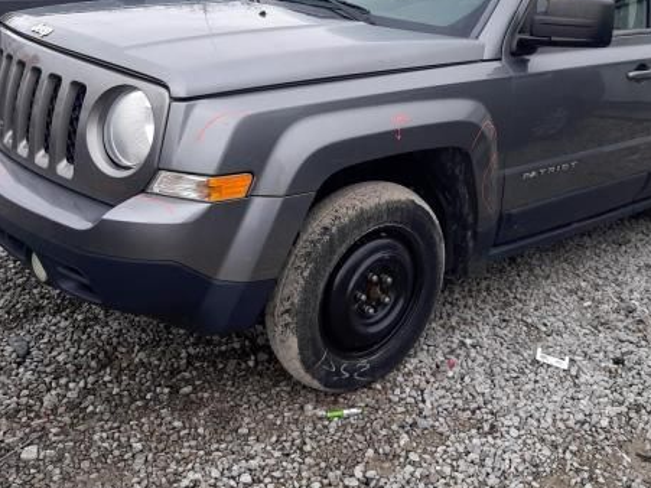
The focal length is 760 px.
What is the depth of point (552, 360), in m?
3.260
